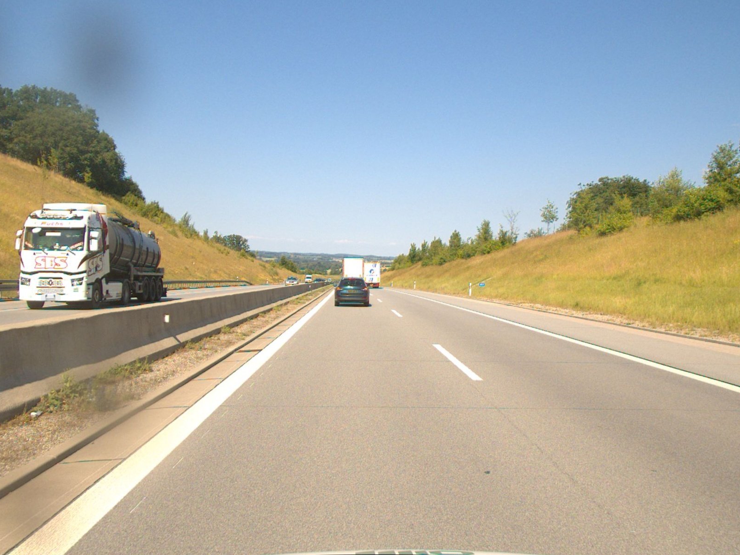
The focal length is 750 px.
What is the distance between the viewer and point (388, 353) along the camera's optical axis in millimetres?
15009

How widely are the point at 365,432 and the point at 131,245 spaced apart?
28.4 metres

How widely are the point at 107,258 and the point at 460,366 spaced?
68.6 ft

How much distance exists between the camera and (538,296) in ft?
149

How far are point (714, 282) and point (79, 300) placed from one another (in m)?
24.1

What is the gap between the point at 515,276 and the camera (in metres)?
62.0

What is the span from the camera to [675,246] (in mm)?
39322

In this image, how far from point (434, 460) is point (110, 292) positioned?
2637cm

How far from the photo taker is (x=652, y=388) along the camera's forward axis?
10.5 m

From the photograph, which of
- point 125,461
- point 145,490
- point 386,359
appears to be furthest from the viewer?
point 386,359

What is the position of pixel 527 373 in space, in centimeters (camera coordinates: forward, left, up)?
(1200, -253, -147)

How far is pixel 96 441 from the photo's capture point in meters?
7.02

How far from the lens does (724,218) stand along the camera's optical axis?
40144 millimetres

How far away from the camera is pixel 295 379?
11032mm

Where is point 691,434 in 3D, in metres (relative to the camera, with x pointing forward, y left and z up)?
(7.35, -3.17, -1.48)

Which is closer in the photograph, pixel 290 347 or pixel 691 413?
pixel 691 413

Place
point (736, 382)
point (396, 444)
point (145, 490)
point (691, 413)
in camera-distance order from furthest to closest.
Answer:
point (736, 382), point (691, 413), point (396, 444), point (145, 490)

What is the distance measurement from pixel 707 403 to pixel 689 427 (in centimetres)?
170

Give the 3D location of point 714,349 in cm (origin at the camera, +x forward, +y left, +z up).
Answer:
(1682, -777, -154)

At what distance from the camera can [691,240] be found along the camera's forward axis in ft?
127

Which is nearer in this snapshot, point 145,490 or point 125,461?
point 145,490

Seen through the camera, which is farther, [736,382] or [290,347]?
[290,347]

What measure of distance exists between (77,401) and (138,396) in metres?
0.89
